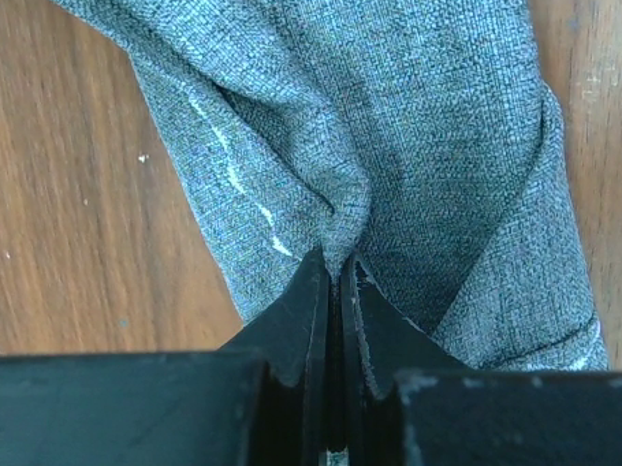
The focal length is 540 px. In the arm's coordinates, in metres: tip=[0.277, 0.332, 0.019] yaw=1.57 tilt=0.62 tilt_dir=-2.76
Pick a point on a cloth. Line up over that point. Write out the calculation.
Cloth: at (320, 19)
Where the gripper would land: (346, 248)
Error right in the picture ≈ -0.004 m
Error up in the picture ≈ 0.065 m
Picture right, in the arm's axes = (cos(yaw), sin(yaw)) = (cos(1.57), sin(1.57)) = (0.001, 1.000)
Picture up, in the arm's axes = (-sin(yaw), cos(yaw)) = (-1.000, 0.001)
Move = error right × picture right + error up × picture up = -0.004 × (0.001, 1.000) + 0.065 × (-1.000, 0.001) = (-0.065, -0.004) m
Target = tip + move = (0.277, 0.332) + (-0.065, -0.004) = (0.212, 0.328) m
Distance to move = √((-0.065)² + (-0.004)²) = 0.065 m
Already lined up (within 0.02 m)? 0.065 ≥ 0.02, so no
